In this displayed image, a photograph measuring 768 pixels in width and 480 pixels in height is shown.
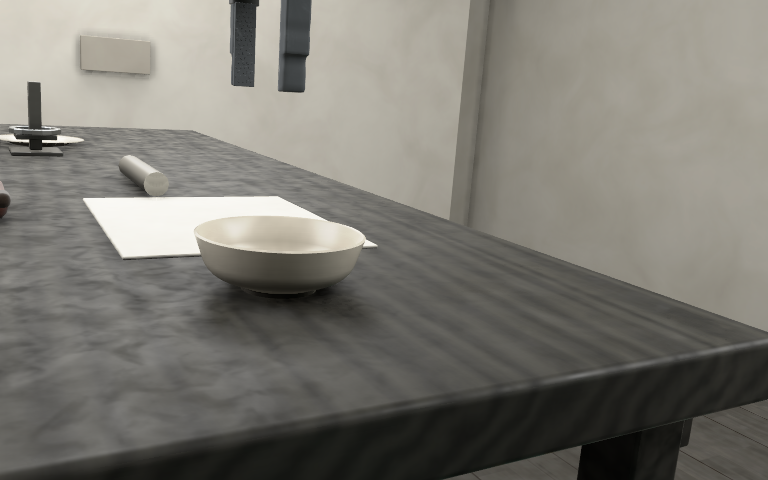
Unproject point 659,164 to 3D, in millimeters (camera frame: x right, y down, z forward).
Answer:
(1287, -353, 3388)

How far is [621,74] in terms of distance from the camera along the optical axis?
11.687 ft

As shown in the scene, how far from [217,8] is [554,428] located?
132.67 inches

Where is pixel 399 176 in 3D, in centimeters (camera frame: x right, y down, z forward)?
(9.0, -36.8, 420.8)

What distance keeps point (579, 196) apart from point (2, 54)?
282.3 cm

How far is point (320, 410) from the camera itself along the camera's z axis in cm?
41.7

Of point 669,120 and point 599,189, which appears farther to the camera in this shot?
point 599,189

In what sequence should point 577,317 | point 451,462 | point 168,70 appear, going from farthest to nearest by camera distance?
1. point 168,70
2. point 577,317
3. point 451,462

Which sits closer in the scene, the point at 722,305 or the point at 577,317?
the point at 577,317

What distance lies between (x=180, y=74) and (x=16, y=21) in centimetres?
71.9

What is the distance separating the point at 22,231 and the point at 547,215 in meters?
3.528

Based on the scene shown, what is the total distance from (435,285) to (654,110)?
119.51 inches

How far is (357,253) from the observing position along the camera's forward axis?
0.623m

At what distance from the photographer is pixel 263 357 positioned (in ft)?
1.604

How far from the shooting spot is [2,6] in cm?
305.9

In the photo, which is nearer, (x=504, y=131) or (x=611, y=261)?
(x=611, y=261)

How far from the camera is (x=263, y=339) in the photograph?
52.2cm

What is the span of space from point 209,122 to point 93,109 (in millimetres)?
540

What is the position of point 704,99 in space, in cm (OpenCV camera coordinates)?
(140.0, -61.4, 316.8)

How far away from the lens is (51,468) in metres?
0.340

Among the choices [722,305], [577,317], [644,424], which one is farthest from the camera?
[722,305]

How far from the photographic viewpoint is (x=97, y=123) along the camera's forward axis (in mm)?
3344

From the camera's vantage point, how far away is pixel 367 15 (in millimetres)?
3886
